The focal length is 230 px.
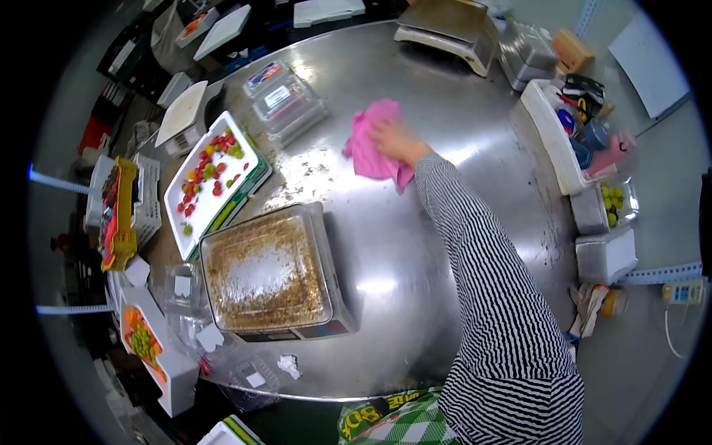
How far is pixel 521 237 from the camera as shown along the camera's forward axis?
0.48m

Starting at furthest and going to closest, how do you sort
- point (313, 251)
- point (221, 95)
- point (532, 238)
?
point (221, 95) → point (532, 238) → point (313, 251)

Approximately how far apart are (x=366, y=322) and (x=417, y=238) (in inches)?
9.03

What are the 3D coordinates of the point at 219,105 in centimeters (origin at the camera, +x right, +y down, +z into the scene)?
(-63.8, -50.2, 69.5)

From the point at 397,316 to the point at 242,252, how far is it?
14.96 inches

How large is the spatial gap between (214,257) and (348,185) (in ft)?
1.25

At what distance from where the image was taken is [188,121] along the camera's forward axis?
0.54 m

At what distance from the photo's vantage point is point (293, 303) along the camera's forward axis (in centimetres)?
41.8

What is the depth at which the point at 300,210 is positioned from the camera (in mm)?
432

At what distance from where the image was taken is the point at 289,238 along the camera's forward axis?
17.12 inches

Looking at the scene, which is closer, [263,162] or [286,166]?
[263,162]

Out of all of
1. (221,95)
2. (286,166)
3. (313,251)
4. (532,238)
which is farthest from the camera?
(221,95)

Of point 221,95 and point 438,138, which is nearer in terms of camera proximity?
point 438,138

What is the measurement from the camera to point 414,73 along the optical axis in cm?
57.1

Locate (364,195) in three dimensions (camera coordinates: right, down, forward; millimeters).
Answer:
(-17, -69, 537)

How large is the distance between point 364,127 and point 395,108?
106 millimetres

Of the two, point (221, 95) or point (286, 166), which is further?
point (221, 95)

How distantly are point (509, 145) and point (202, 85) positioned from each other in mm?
1061

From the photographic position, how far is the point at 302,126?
580mm

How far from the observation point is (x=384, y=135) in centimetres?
49.1

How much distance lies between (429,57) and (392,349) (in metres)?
0.88

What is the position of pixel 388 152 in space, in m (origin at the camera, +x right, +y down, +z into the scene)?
(0.038, -0.163, 0.491)

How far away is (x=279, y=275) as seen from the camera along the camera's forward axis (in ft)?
1.41
